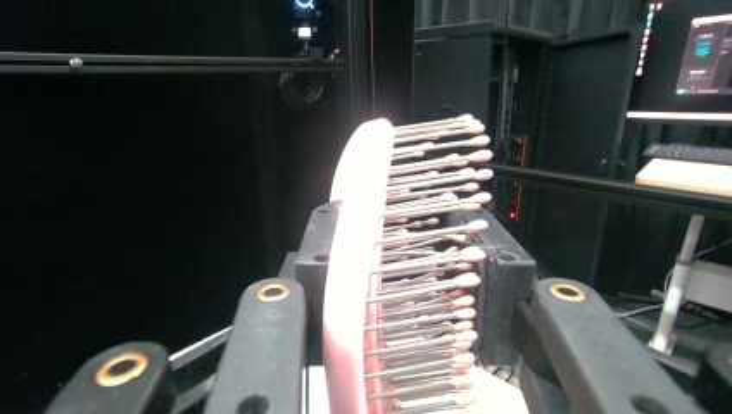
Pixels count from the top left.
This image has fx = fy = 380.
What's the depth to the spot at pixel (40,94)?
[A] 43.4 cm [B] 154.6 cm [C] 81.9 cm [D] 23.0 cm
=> [C]
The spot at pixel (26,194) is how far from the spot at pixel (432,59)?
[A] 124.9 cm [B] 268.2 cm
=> [A]
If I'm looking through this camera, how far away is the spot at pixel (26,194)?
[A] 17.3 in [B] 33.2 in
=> [B]
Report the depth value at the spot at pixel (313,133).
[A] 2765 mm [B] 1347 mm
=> [B]
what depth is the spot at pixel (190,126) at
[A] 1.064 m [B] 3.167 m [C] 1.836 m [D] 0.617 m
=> [A]
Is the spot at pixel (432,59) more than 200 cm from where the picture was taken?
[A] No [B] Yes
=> [A]
